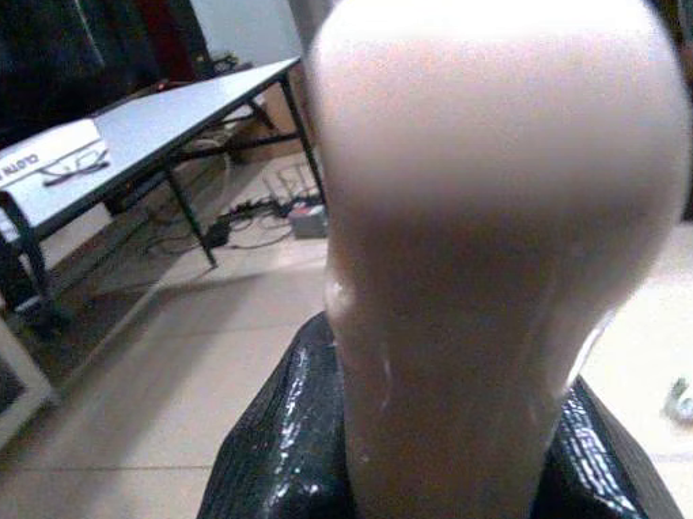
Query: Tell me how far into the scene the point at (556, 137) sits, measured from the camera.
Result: ~0.055 m
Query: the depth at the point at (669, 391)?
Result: ~0.982 m
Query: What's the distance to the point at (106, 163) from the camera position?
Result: ~1.038 m
